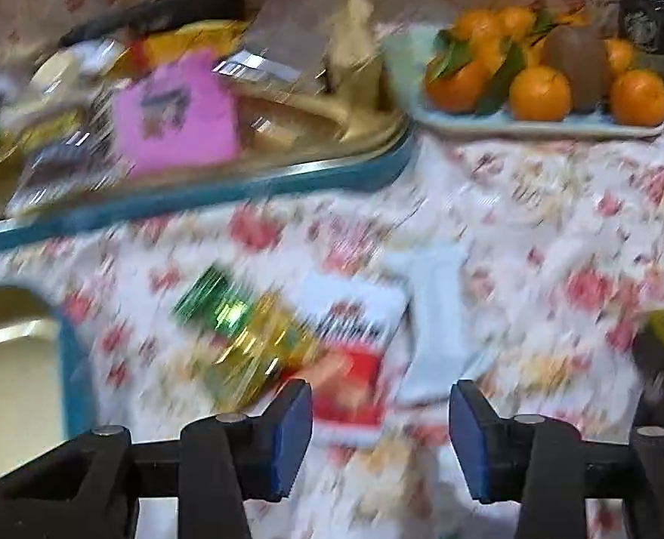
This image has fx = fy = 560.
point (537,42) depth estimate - 37 cm
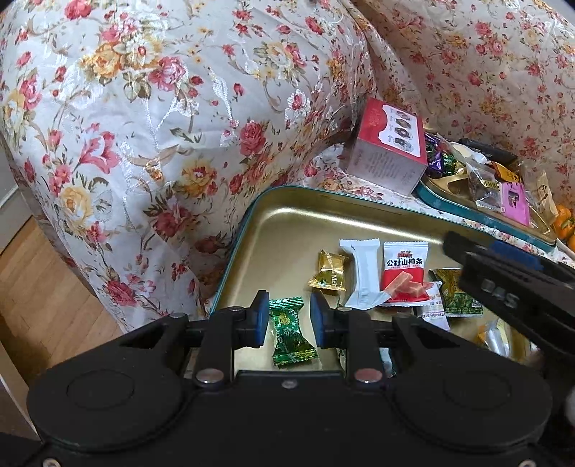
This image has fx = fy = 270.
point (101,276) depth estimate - 14 cm
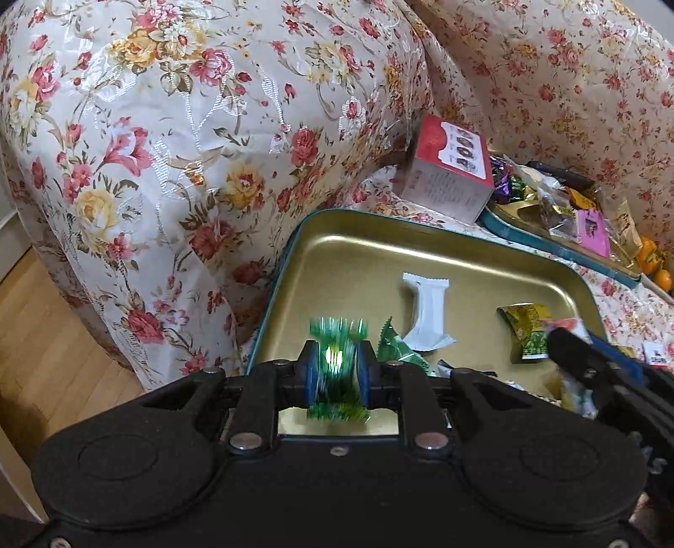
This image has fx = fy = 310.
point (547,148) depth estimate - 41 cm
